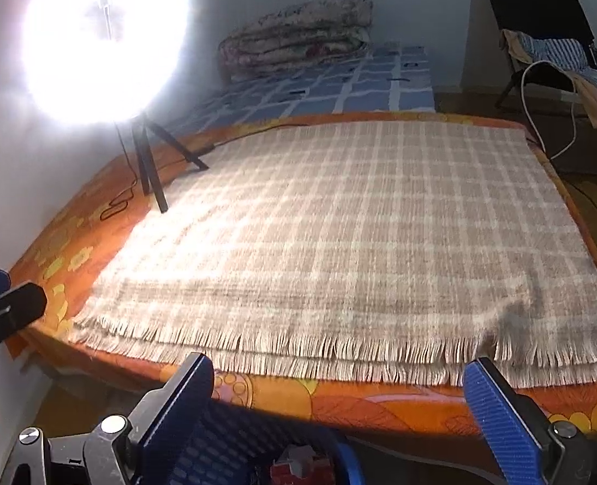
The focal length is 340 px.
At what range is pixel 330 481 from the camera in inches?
12.90

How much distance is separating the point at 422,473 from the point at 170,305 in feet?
1.404

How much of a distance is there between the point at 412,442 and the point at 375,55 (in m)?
1.613

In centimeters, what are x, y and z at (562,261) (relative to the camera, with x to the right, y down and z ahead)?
(28.4, 1.7, 28.1)

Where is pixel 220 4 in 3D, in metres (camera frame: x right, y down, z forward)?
(-0.506, -1.417, 1.597)

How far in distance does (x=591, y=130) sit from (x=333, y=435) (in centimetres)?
176.7

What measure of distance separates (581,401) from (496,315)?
117mm

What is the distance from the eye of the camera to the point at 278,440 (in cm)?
41.8

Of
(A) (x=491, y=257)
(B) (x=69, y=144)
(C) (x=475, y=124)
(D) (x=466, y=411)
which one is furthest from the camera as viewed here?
(B) (x=69, y=144)

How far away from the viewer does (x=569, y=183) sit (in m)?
0.859

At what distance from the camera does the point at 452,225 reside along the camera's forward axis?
366 millimetres

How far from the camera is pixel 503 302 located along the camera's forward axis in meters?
0.266

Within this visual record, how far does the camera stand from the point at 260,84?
1330mm

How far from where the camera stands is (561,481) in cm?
4.0

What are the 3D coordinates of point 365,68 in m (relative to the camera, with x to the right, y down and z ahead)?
(0.247, -0.695, 1.189)

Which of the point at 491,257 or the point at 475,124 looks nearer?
the point at 491,257

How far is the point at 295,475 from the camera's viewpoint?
0.316m

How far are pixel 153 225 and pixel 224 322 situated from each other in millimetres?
273

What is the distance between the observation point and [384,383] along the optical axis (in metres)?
0.252

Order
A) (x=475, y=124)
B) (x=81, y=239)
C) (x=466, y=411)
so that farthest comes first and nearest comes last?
(x=81, y=239) > (x=475, y=124) > (x=466, y=411)

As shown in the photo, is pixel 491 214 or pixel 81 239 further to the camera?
pixel 81 239

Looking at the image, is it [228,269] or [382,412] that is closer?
[382,412]

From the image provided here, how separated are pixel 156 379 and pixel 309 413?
0.166 metres
